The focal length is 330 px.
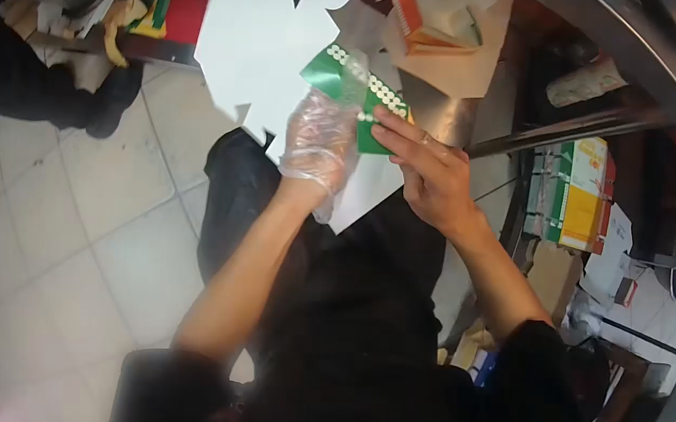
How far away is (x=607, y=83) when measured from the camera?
56.7 centimetres

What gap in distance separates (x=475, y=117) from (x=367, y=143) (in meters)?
0.77

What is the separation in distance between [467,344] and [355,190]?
600mm

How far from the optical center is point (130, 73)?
75.7 centimetres

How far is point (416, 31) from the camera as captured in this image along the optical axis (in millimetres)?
551

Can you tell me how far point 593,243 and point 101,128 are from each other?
4.932 feet

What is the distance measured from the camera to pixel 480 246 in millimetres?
356

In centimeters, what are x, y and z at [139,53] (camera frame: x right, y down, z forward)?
(-57.1, -46.1, 74.9)

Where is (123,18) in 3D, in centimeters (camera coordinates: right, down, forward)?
(-54.8, -50.1, 60.6)

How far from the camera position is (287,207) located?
1.116 feet

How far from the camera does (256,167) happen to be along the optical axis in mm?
498

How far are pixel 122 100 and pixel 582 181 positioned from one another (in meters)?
1.34

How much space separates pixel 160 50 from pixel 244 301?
0.82 metres

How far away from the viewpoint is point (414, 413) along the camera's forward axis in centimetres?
51.7

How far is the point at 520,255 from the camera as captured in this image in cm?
82.8

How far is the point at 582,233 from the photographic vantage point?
0.72 meters

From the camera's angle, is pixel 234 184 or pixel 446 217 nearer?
pixel 446 217

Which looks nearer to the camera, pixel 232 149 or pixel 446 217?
pixel 446 217

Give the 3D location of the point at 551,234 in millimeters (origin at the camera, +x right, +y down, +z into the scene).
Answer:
(567, 63, 741)

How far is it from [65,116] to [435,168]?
41.78 inches
